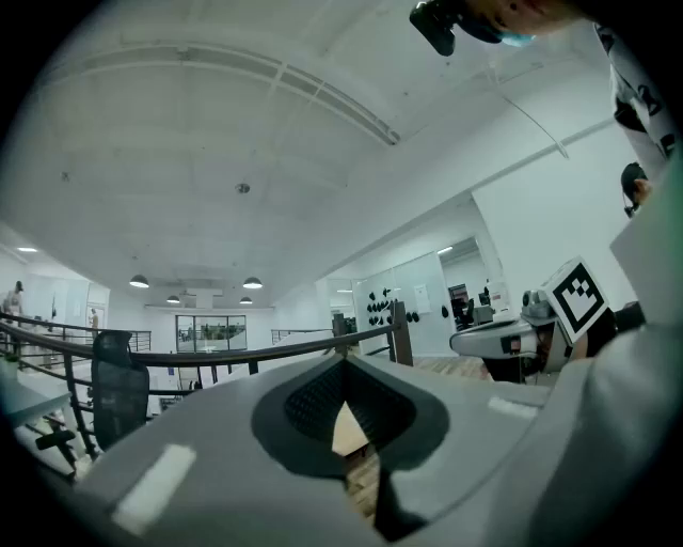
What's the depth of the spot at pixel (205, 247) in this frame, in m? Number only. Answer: 3.45
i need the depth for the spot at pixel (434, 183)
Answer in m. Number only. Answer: 1.51
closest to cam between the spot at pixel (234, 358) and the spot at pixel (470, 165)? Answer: spot at pixel (234, 358)
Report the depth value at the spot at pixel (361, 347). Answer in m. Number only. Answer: 4.52
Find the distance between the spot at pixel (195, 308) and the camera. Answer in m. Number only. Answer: 4.51
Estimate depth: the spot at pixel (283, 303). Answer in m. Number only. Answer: 5.75
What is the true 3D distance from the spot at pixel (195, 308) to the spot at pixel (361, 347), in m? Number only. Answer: 5.88
